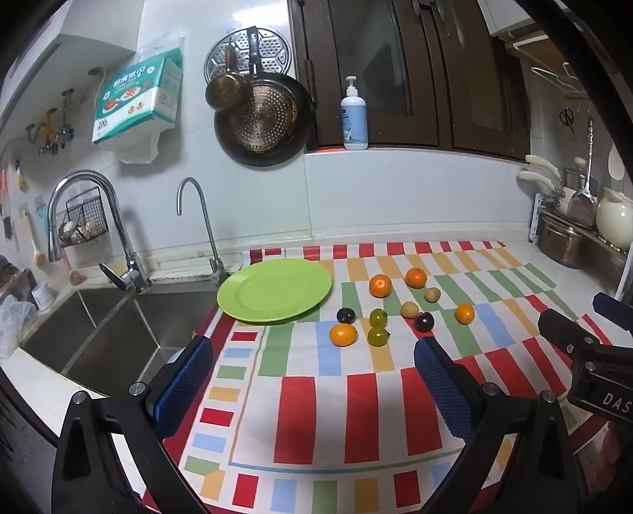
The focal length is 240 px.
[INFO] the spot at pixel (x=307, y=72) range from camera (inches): 17.9
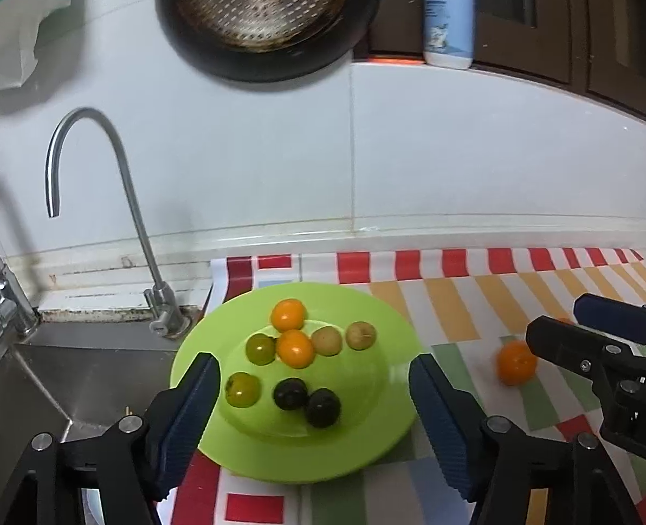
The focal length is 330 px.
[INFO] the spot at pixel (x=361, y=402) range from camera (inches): 9.8
